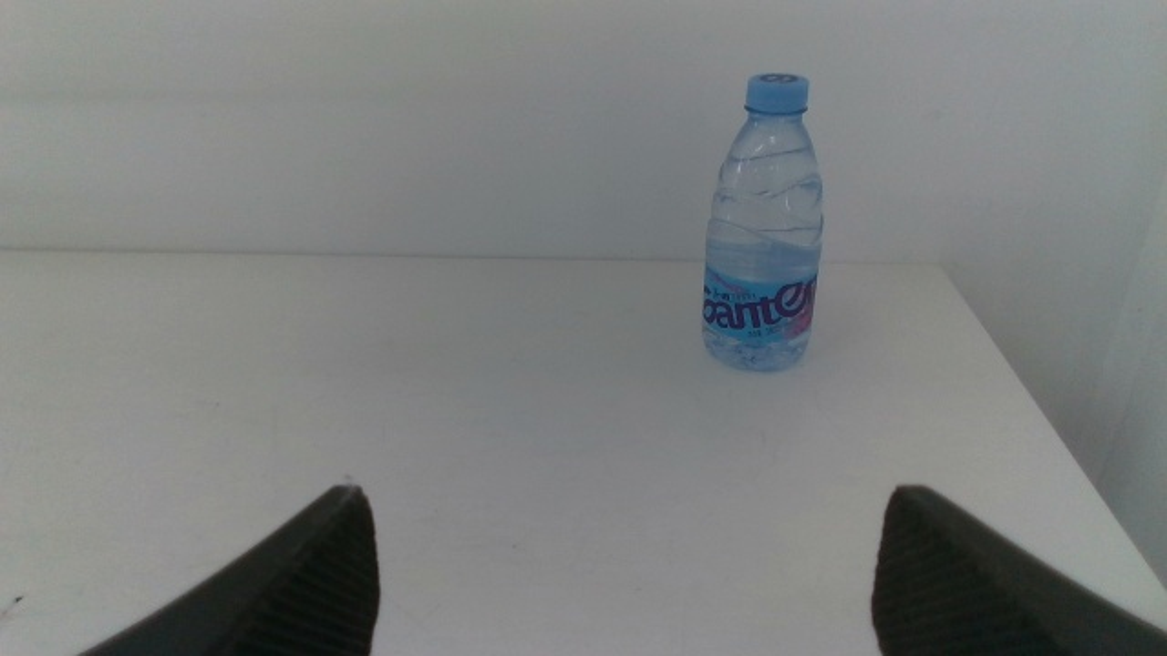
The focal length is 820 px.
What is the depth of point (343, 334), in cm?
54.2
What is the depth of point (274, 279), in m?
0.617
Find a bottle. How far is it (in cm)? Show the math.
Position in the image: (763, 235)
Edge pixels: (753, 368), (776, 74)
Span in the image = sqrt((776 - 753)^2 + (368 - 74)^2) = 295 px
Real span: about 16.3 cm
Distance from the camera = focal length * real span / span in the image = 820 * 16.3 / 295 = 45.3 cm
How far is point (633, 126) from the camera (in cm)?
59.3
